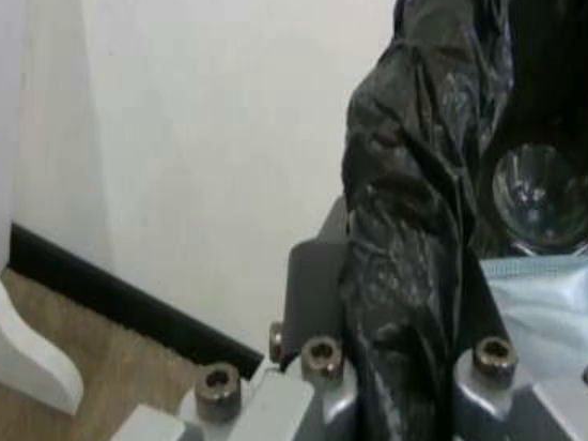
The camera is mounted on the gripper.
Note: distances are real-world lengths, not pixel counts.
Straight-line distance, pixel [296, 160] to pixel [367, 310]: 45.3 cm.
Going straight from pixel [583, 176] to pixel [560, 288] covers 3.1 cm.
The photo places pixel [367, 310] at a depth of 9.1 cm.
